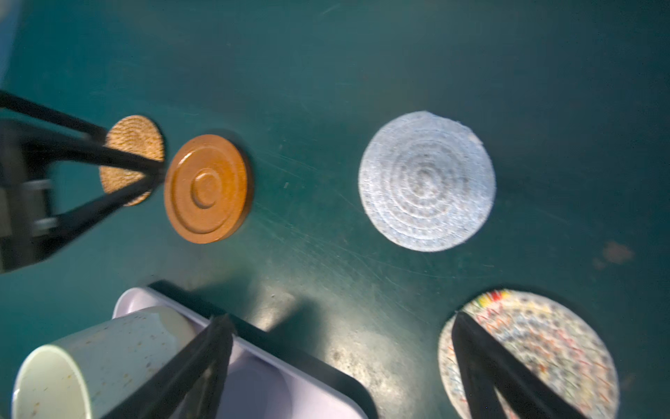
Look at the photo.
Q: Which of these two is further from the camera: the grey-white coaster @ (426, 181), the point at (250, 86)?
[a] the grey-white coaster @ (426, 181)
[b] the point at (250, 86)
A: [b] the point at (250, 86)
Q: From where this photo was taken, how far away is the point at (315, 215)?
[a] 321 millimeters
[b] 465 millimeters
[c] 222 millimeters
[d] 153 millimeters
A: [c] 222 millimeters
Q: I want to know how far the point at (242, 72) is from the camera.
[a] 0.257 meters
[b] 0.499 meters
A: [a] 0.257 meters
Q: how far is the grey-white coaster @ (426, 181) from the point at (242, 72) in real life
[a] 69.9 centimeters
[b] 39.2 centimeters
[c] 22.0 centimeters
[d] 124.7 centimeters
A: [c] 22.0 centimeters
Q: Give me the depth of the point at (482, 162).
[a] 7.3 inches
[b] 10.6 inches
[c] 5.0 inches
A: [a] 7.3 inches
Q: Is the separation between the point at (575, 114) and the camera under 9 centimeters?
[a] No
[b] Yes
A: [a] No
